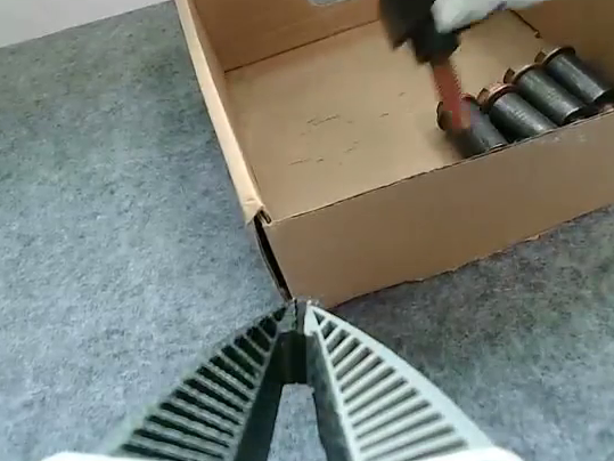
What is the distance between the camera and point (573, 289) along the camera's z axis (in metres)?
0.190

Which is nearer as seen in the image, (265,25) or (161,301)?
(161,301)

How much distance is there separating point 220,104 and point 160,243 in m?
0.083

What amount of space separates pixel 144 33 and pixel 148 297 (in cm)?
22.4

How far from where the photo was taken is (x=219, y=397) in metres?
0.095

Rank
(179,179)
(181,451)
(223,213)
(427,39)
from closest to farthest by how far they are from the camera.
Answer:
(181,451) → (427,39) → (223,213) → (179,179)

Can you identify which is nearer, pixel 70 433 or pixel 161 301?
pixel 70 433

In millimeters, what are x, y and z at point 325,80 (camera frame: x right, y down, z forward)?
(10, -85, 294)

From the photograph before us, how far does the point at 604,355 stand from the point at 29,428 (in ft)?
0.699

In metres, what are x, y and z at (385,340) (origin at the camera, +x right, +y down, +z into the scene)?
(0.030, 0.041, 0.192)

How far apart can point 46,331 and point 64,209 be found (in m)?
0.073

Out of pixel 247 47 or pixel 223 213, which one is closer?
pixel 223 213

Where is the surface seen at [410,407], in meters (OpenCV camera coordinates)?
(0.018, 0.031, 0.090)

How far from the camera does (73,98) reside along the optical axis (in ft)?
1.103

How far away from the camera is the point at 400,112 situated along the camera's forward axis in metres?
0.267

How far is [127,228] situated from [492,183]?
6.82 inches

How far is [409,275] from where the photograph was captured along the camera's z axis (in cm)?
19.9

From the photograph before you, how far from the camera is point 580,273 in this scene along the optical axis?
0.193 metres

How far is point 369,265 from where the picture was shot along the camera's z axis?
7.34 inches

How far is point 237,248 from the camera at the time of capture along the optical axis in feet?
0.767

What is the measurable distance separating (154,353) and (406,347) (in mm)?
101

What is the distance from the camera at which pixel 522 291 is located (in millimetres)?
193

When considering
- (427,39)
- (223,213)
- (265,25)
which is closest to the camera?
(427,39)
